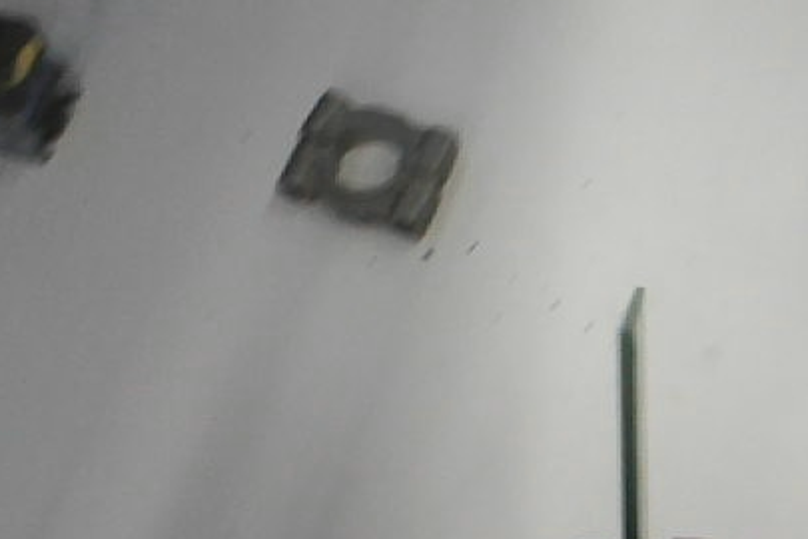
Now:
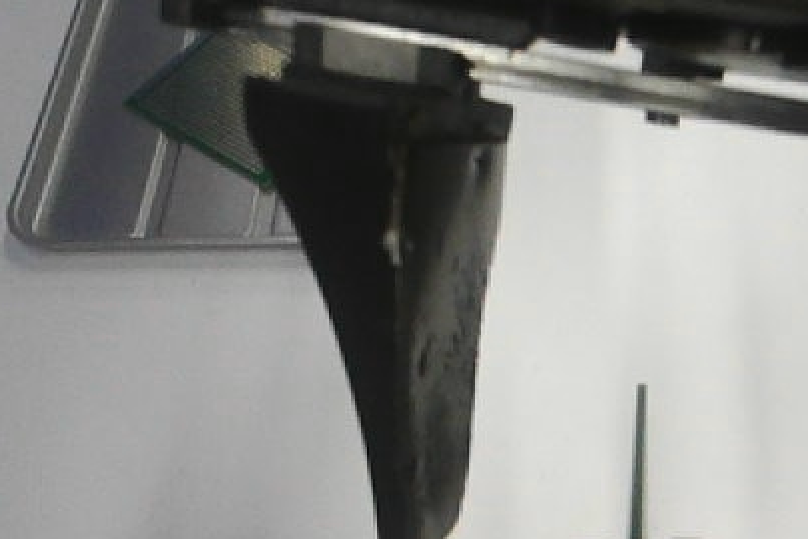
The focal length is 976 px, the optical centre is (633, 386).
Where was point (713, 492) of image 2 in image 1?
out of view
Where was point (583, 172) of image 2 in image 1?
out of view
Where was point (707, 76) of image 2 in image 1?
moved
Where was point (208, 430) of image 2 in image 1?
[437, 1]
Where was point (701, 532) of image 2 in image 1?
out of view
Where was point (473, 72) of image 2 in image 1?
out of view
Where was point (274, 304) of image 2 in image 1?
out of view
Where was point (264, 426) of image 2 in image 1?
[487, 8]
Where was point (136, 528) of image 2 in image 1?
[365, 67]
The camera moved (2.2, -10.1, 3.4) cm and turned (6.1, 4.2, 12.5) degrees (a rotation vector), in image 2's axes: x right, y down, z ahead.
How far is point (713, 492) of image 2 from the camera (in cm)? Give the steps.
In image 1: out of view, so can't triangulate
Depth ~ 34.0 cm
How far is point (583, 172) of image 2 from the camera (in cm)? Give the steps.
In image 1: out of view, so can't triangulate
Depth ~ 40.5 cm
